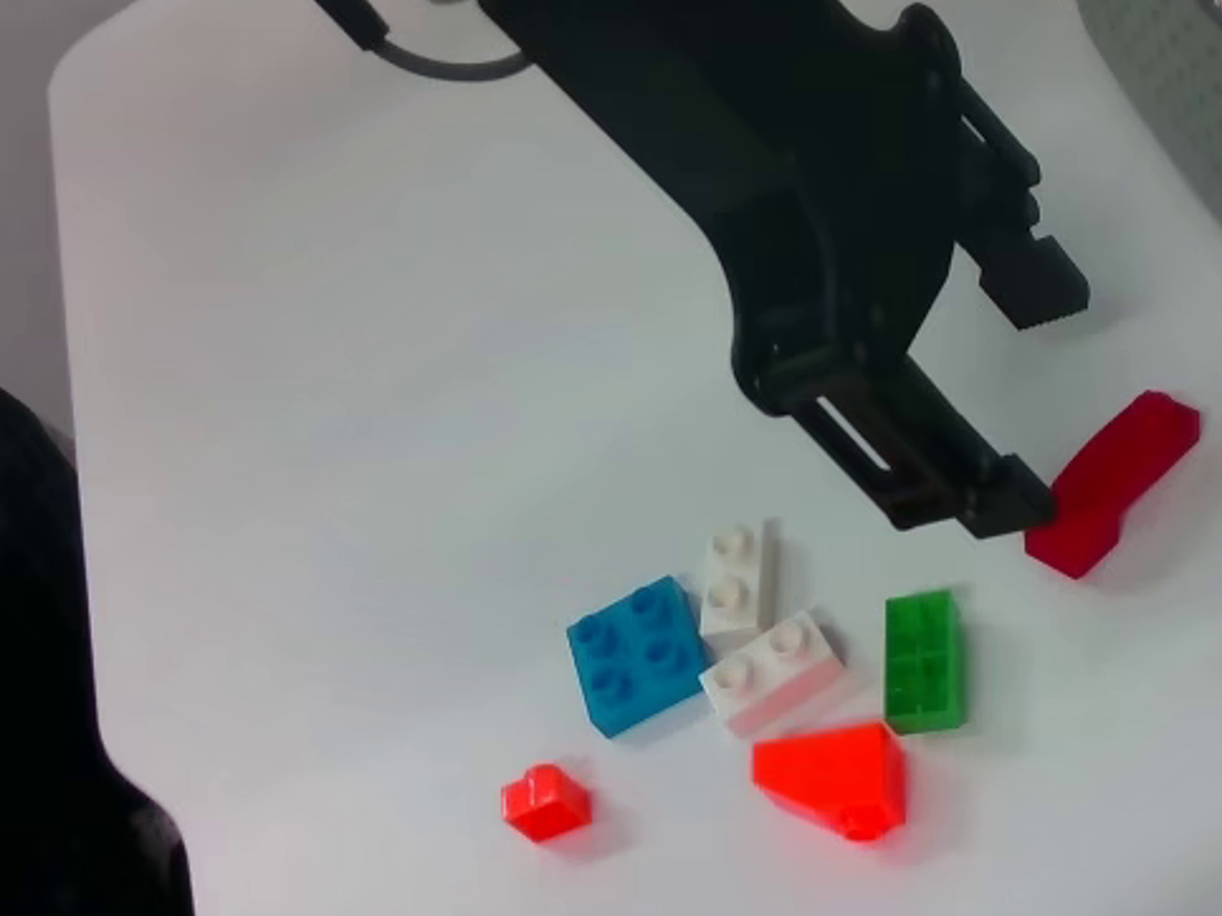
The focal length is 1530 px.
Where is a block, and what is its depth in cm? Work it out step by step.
Position in the image: (1117, 479)
Opposite edges: (1045, 564), (1173, 400)
Size in pixels = sqrt((1173 - 1045)**2 + (564 - 400)**2) = 208 px
True size ~ 4.9 cm
Depth = focal length * true size / size in pixels = 1530 * 4.9 / 208 = 36.0 cm
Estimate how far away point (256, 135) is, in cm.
58.6
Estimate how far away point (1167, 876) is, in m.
0.312
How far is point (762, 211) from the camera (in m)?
0.258
